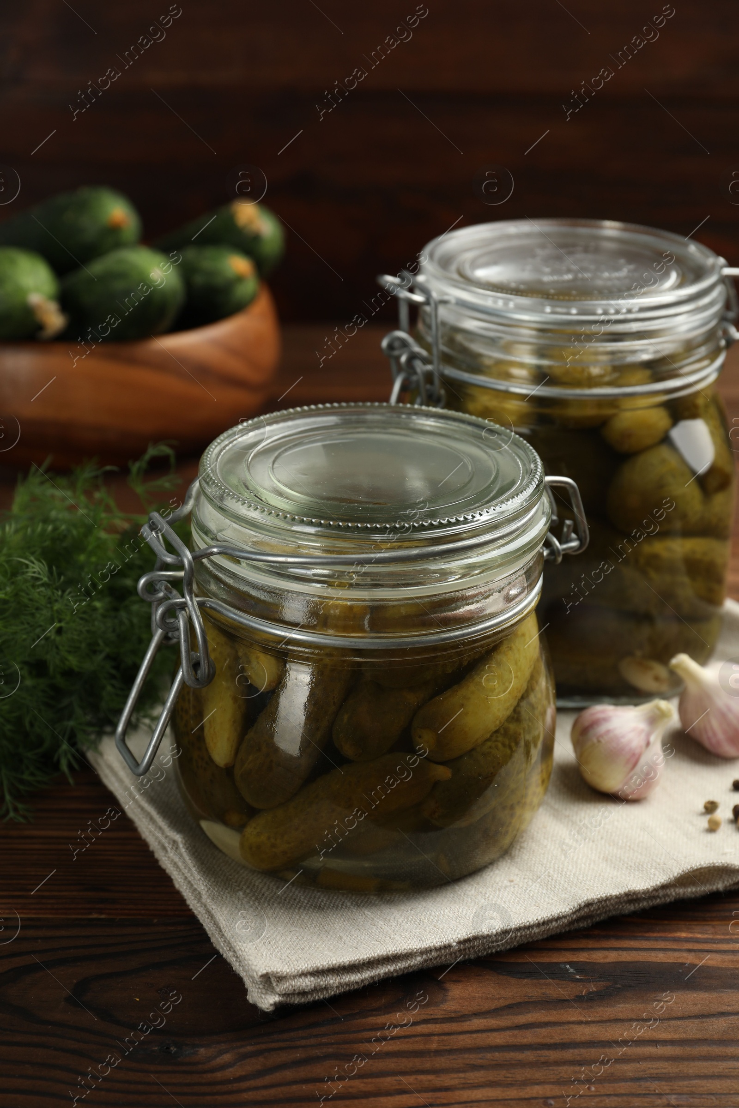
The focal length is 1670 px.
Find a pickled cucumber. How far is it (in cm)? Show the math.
Pixel: (335, 808)
Opposite edges: (242, 852), (443, 766)
Span in pixels = sqrt((443 - 242)**2 + (852 - 766)**2) = 219 px
Real span ~ 5.8 cm
Distance from the camera = focal length * real span / span in pixels = 1670 * 5.8 / 219 = 44.2 cm
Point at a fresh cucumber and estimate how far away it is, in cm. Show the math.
Pixel: (234, 233)
Opposite edges: (159, 238), (284, 235)
Span in pixels = sqrt((284 - 159)**2 + (238 - 235)**2) = 125 px
Real span ~ 6.0 cm
Distance from the camera = focal length * real span / span in pixels = 1670 * 6.0 / 125 = 80.2 cm
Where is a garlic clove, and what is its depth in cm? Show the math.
Pixel: (621, 747)
Opposite edges: (590, 785), (662, 701)
Span in pixels = sqrt((662 - 590)**2 + (785 - 701)**2) = 111 px
Real span ~ 3.4 cm
Distance from the camera = focal length * real span / span in pixels = 1670 * 3.4 / 111 = 51.2 cm
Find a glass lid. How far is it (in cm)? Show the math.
Pixel: (370, 470)
Opposite edges: (201, 470), (540, 473)
Span in pixels = sqrt((540 - 201)**2 + (473 - 470)**2) = 339 px
Real span ~ 9.5 cm
Distance from the camera = focal length * real span / span in pixels = 1670 * 9.5 / 339 = 46.8 cm
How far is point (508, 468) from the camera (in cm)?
47.4
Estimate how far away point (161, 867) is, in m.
0.482
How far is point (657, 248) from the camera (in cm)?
59.4
